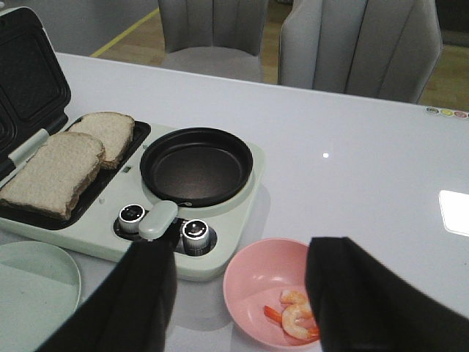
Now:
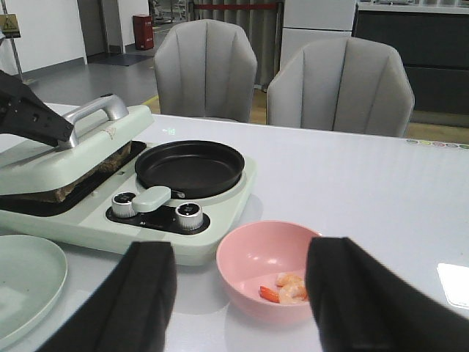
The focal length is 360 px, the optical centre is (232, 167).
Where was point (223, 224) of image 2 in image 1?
[230, 241]
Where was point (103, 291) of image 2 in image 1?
on the gripper
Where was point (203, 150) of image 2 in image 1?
[210, 139]
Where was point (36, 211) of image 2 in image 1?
[46, 224]
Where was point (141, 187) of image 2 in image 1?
[147, 190]
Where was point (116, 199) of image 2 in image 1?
[123, 214]
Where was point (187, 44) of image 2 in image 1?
out of view
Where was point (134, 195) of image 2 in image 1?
[141, 209]
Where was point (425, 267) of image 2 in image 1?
[426, 279]
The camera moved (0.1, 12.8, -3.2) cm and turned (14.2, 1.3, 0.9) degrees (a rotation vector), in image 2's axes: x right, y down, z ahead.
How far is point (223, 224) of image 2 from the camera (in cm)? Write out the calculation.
Match in image 1: (230, 241)
Lens distortion: small
Without the rotation = (230, 241) rotated by (-14.2, -1.3, -0.9) degrees = (223, 341)
Shift in y = 341 − 224 = 117 px
Pixels from centre = 341 − 167 = 174 px
Depth = (focal length × move down − pixels from centre × move ahead) / shift = (360 × 12.8 − 174 × (-3.2)) / 117 = (4608 − (-556.8)) / 117 = 5164.8 / 117 = 44.1 cm
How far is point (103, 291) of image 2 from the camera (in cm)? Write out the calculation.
Match in image 1: it moves with the camera, so can't triangulate
Estimated depth ≈ 7.8 cm
